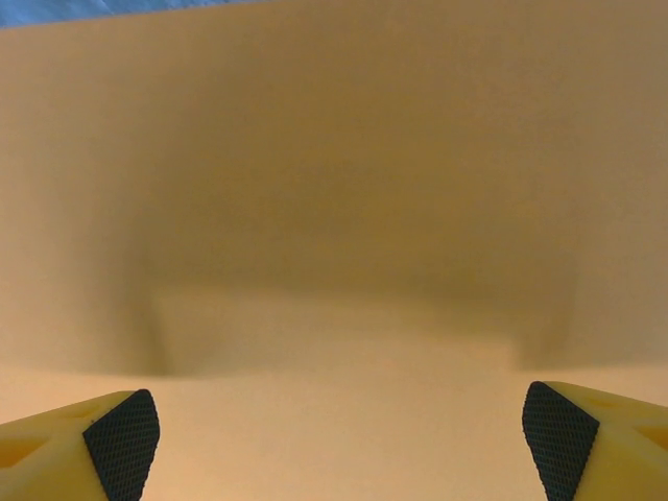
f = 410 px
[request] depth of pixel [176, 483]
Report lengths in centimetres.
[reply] approximately 12.1 centimetres
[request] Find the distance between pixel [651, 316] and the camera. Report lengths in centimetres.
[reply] approximately 10.2 centimetres
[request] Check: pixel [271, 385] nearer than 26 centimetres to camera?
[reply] yes
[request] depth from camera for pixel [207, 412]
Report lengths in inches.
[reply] approximately 4.4 inches
